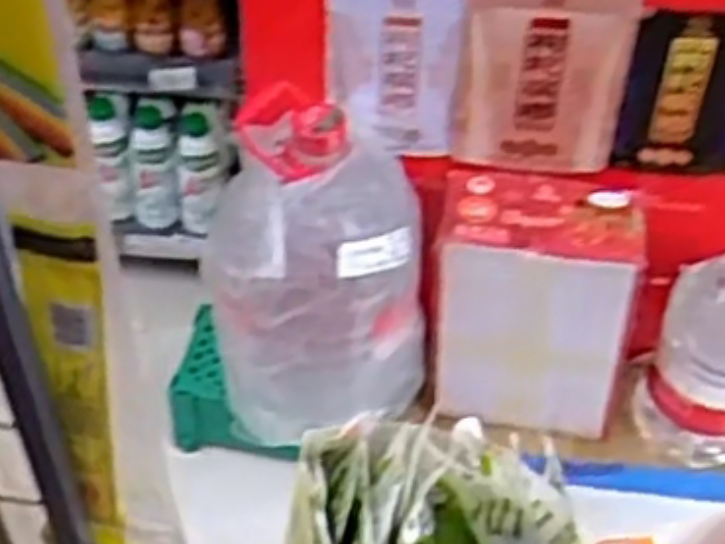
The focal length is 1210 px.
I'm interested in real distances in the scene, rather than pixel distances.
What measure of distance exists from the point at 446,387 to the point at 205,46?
0.563 metres

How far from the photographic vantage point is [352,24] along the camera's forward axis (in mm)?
1320

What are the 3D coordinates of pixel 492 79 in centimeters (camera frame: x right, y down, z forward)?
(14.6, -21.7, 137.1)

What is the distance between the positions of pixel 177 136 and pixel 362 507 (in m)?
1.114

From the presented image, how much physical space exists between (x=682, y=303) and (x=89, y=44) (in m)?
0.855

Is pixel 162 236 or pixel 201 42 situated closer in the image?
pixel 201 42

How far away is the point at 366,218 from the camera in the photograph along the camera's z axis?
1.362 m

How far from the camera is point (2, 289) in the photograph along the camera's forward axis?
19.29 inches

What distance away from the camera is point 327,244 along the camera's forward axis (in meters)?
1.333

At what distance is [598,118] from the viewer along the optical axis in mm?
1433

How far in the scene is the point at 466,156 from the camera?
1485 mm

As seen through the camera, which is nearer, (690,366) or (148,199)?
(690,366)

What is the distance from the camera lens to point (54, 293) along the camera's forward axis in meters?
0.494

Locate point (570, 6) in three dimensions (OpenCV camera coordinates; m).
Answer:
(0.220, -0.281, 1.292)

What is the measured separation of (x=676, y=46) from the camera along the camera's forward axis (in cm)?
132.7

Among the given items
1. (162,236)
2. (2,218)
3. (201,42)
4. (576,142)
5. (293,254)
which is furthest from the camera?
(162,236)

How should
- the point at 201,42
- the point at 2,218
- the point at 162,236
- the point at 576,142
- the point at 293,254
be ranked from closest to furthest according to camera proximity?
the point at 2,218 → the point at 293,254 → the point at 576,142 → the point at 201,42 → the point at 162,236

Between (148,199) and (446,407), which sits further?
(148,199)

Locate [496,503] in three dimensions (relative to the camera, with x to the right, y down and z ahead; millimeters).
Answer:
(72, 126, 663)

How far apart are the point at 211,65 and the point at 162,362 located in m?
0.450

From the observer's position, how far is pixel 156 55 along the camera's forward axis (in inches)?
64.73

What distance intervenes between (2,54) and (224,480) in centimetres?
132.0

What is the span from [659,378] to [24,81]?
1260mm
